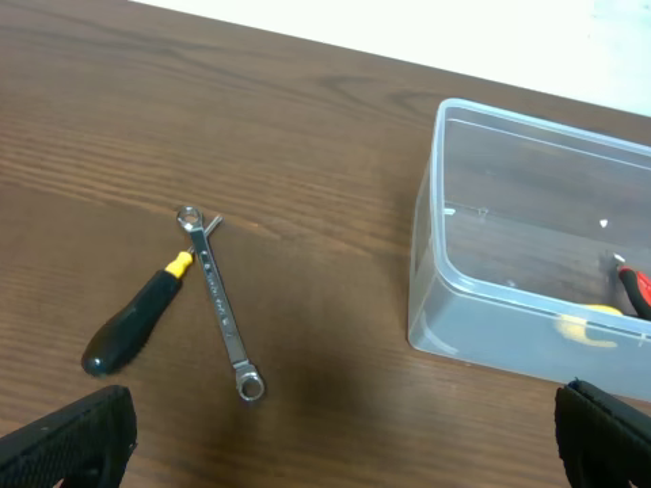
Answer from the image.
(1) For 'the gripper does not have the slim silver wrench @ [250, 381] on its ___ side' to be inaccurate in the camera view, which word goes in the blank, right or left?
[A] right [B] left
Solution: [B]
(2) Looking from the camera, on which side of the screwdriver @ [117, 343] would you find the slim silver wrench @ [250, 381], right or left?
[A] left [B] right
Solution: [B]
